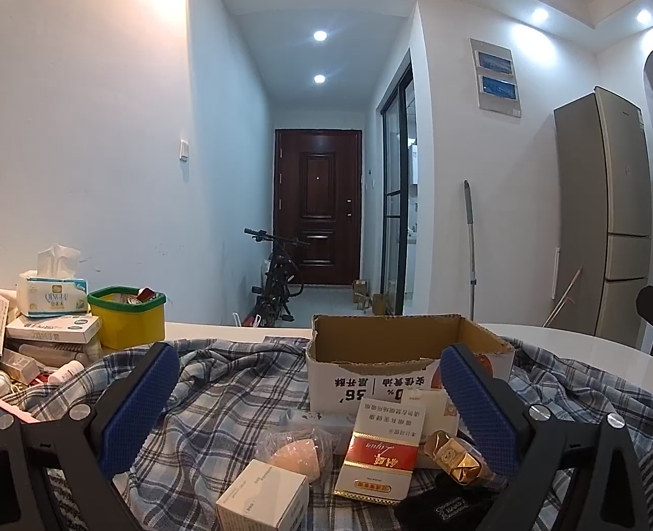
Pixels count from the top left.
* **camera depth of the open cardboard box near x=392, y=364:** 11 inches.
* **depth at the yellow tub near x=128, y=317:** 17 inches.
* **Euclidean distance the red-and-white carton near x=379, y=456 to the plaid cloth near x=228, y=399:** 8 inches.
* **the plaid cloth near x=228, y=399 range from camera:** 13 inches.
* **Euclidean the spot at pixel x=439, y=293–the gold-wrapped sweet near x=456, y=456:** 62 inches.
